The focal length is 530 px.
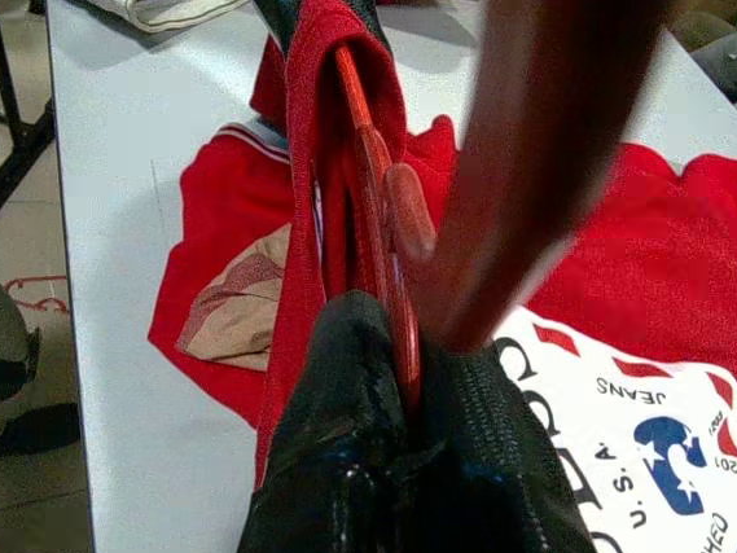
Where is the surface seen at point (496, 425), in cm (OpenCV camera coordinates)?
(1.5, 1.7, 6.1)

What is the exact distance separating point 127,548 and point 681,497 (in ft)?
0.698

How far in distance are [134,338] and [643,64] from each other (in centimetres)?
22.0

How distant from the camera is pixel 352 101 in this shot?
0.115 m

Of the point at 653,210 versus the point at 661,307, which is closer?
the point at 661,307

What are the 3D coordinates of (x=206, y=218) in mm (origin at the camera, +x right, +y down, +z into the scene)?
(-80, -29, 254)

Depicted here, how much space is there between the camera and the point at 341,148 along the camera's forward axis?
0.422 ft

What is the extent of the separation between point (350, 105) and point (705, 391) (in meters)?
0.229

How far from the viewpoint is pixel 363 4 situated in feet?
0.445

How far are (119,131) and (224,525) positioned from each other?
0.207 m

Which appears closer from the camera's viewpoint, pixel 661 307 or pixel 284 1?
pixel 284 1

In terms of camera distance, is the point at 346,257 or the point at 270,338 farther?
the point at 270,338

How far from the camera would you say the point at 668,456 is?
0.222 m

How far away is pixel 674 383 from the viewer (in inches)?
9.64

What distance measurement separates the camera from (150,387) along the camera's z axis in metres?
0.208

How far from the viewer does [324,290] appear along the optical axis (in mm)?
136

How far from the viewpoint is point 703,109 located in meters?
0.586

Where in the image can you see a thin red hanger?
(376,178)
